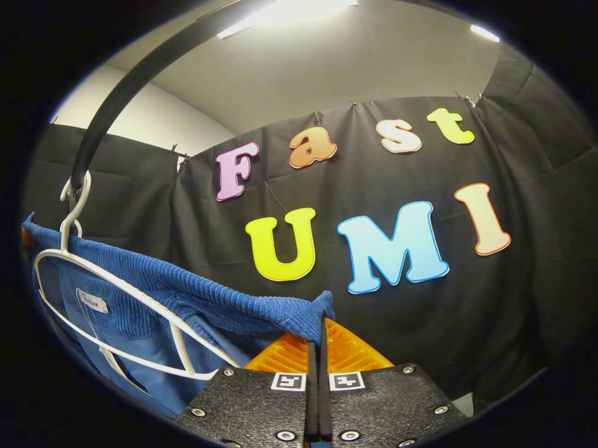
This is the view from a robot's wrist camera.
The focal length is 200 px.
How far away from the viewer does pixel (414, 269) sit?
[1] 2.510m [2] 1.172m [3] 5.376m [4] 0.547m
4
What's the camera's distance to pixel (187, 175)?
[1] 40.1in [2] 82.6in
1
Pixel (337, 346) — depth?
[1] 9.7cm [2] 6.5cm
1
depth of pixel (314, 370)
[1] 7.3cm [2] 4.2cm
1
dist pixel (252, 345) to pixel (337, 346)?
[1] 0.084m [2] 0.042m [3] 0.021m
1
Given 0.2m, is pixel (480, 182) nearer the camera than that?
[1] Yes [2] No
2
